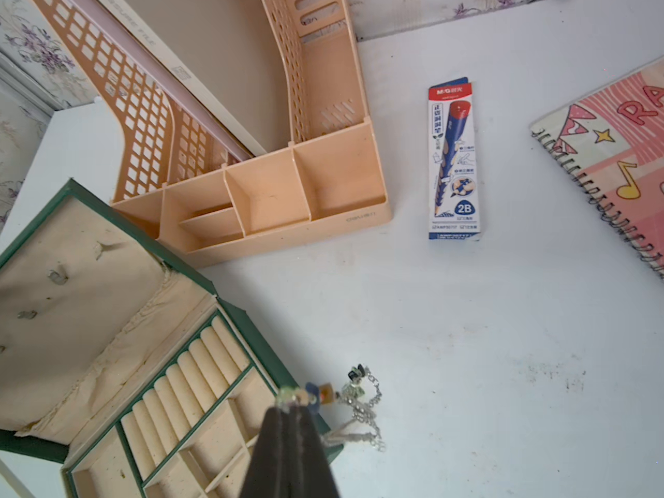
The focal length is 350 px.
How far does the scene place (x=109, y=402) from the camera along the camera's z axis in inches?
13.20

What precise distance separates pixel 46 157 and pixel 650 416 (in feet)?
3.00

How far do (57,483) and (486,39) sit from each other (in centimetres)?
73.3

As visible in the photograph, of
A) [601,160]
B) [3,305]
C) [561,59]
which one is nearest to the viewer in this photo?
[3,305]

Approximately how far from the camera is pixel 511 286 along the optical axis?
0.35 m

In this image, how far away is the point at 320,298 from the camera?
1.277ft

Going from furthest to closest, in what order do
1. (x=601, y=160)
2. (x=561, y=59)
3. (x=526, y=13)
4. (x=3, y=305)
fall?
(x=526, y=13) → (x=561, y=59) → (x=601, y=160) → (x=3, y=305)

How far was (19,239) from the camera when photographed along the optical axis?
0.815 feet

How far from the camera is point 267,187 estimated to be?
0.40 metres

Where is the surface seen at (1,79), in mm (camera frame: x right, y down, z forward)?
(-670, -321, 596)

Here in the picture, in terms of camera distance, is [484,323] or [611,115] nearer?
[484,323]

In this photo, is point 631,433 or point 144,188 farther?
point 144,188

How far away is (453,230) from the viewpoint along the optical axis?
37.1cm

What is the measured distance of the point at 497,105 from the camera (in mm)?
427

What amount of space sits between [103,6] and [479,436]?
0.42 meters

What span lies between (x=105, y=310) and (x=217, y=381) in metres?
0.13

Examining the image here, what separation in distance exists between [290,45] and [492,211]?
30.8 cm

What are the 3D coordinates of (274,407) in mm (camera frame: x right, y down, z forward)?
(-16, 39, 93)

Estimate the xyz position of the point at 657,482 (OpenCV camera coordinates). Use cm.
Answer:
(22.5, 15.2, 29.3)

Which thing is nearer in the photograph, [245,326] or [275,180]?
[245,326]

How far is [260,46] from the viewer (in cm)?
40.3

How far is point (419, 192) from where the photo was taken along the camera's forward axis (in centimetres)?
40.8

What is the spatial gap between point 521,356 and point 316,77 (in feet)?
1.35
